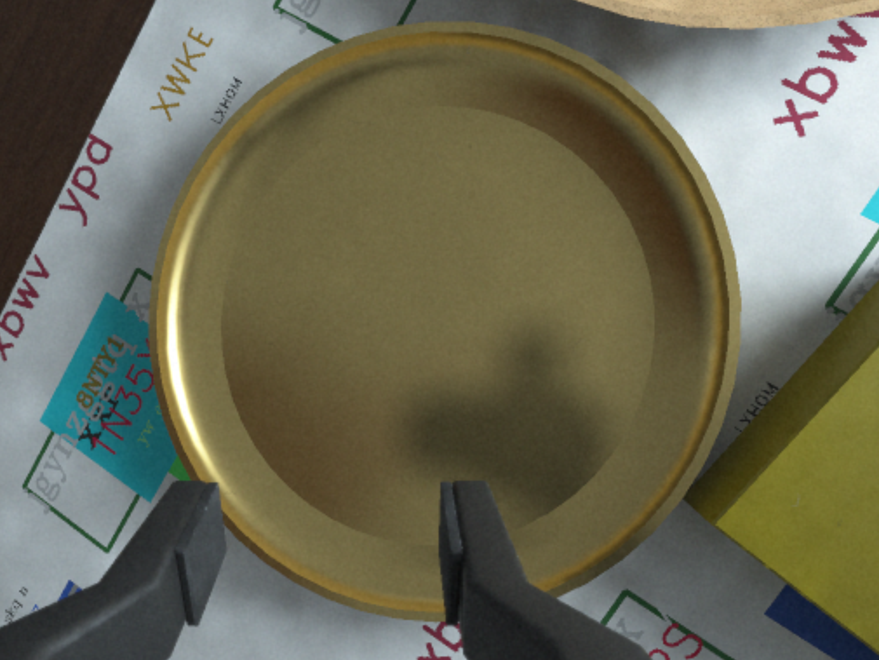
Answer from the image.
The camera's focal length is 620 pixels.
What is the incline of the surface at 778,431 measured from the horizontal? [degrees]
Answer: approximately 90 degrees
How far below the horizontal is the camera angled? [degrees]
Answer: approximately 81 degrees
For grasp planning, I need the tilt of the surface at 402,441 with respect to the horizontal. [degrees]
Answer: approximately 0 degrees
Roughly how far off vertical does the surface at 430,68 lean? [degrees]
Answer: approximately 64 degrees
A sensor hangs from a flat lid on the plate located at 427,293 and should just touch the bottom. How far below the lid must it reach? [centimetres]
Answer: approximately 1.4 cm
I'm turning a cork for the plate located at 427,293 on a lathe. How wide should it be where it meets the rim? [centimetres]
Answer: approximately 19.4 cm
